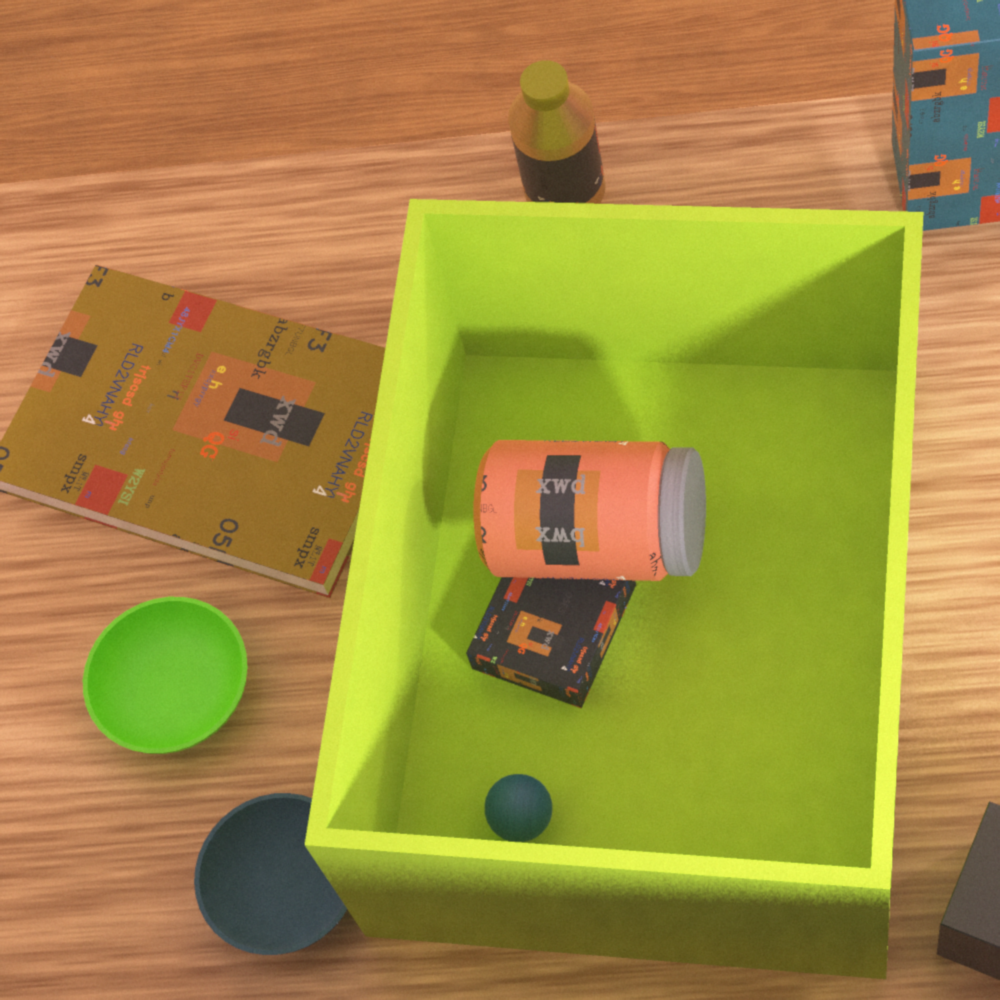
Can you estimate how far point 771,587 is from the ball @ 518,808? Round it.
0.2 m
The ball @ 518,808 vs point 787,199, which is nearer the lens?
the ball @ 518,808
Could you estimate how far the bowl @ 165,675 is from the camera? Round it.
1.4 m
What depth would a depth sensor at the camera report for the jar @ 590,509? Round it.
1.3 m
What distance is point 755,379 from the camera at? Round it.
1.5 m
